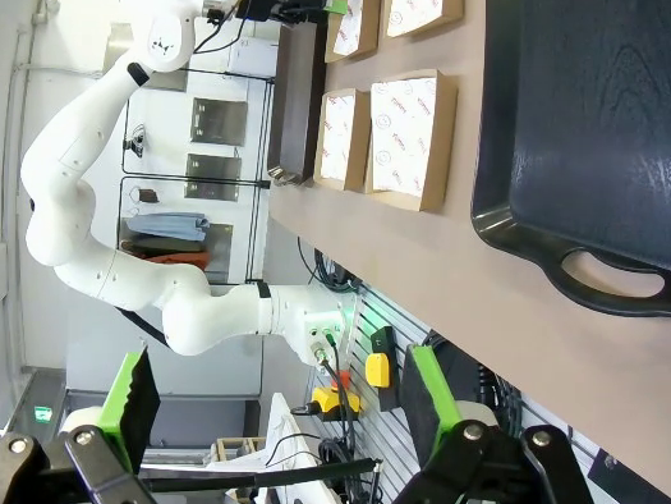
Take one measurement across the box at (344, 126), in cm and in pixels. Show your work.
True span ≈ 14.8 cm
Endpoints: (337, 189), (349, 89)
Span in pixels = sqrt((349 - 337)^2 + (189 - 89)^2) = 101 px
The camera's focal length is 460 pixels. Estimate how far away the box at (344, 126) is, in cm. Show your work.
Distance from the camera = focal length * true span / span in pixels = 460 * 14.8 / 101 = 67.4 cm
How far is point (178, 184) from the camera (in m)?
4.203
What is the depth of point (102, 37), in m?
3.893
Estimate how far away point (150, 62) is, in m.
0.678
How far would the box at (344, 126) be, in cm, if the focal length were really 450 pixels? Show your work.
Distance from the camera = focal length * true span / span in pixels = 450 * 14.8 / 101 = 65.9 cm
